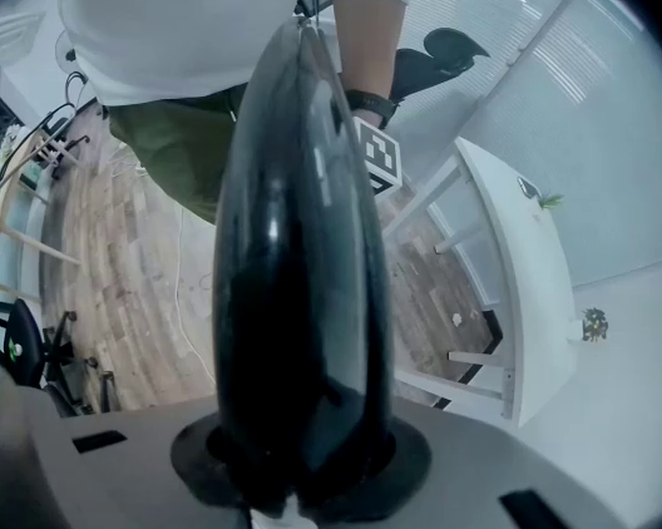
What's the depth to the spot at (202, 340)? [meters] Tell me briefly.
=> 0.80 meters or so.
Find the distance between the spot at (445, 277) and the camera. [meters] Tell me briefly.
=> Roughly 1.25 meters from the viewpoint.
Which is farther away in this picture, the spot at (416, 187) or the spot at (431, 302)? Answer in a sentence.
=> The farther one is the spot at (416, 187).
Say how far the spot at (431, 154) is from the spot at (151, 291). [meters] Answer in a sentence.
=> It's about 2.01 meters.
